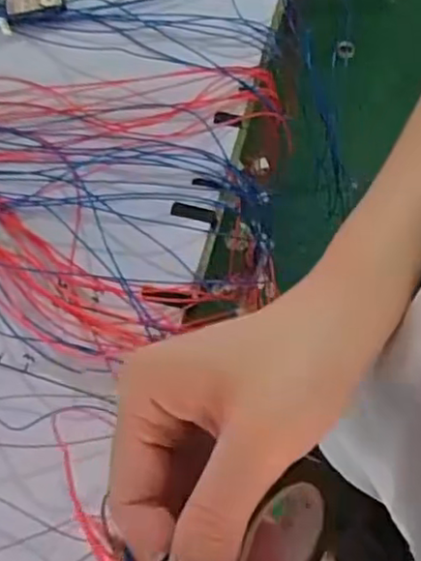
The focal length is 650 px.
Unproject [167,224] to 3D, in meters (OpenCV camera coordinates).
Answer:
(-0.045, -0.059, 0.682)

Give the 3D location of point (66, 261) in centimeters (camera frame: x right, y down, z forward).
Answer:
(-14.9, -2.0, 67.9)

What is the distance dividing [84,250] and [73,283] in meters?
0.036

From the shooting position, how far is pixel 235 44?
2.436 ft

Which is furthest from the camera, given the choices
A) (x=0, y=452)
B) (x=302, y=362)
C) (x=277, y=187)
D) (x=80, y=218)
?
(x=277, y=187)

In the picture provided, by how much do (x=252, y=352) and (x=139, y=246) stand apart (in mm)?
470

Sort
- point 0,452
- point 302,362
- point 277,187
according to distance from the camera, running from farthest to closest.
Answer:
1. point 277,187
2. point 0,452
3. point 302,362

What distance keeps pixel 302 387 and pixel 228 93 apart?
1.819 ft

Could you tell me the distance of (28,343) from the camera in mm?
654

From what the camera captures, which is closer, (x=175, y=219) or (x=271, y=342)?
(x=271, y=342)

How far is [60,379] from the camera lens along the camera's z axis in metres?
0.648

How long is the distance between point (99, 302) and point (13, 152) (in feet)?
0.662

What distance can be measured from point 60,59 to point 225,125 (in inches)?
8.79

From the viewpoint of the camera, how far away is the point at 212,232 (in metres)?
0.686

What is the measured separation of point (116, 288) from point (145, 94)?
0.762 ft

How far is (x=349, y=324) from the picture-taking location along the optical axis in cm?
24.3

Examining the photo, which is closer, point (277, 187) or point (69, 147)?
point (69, 147)

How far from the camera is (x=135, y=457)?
230mm

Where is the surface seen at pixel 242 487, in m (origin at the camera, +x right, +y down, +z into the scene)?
(0.010, 0.066, 0.214)

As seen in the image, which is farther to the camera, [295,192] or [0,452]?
[295,192]

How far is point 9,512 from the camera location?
60.9cm

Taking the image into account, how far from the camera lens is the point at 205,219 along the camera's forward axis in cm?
68.9

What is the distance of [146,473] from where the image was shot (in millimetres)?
231
